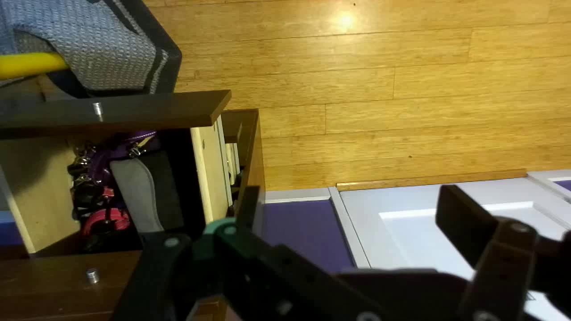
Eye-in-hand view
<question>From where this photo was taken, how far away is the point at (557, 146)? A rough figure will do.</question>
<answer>Approx. 157 cm</answer>
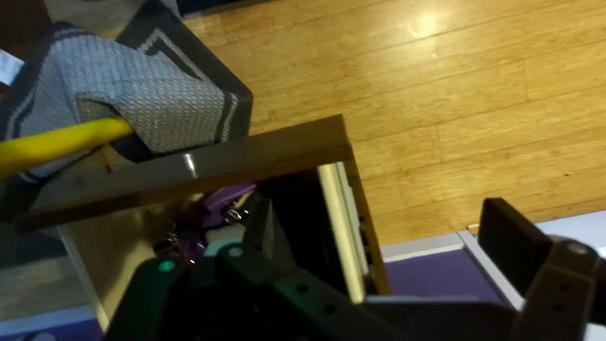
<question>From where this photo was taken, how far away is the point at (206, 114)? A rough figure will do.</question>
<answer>Approx. 123 cm</answer>
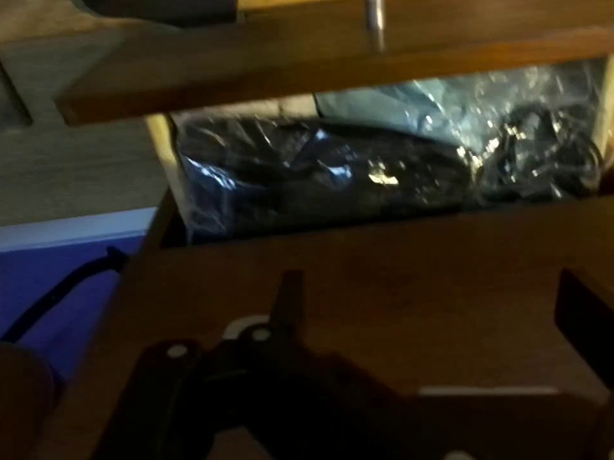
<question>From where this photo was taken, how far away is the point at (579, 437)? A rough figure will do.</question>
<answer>Approx. 8 cm</answer>
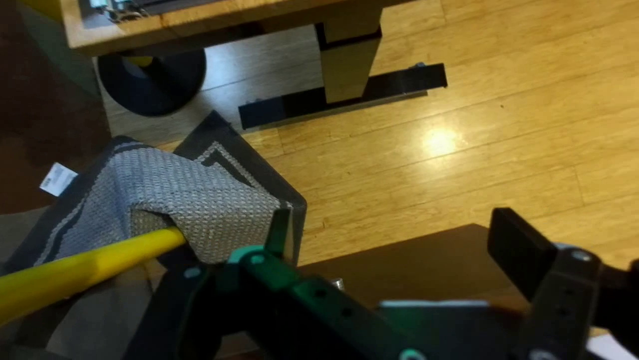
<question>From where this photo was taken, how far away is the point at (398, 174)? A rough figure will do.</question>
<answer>Approx. 121 cm</answer>
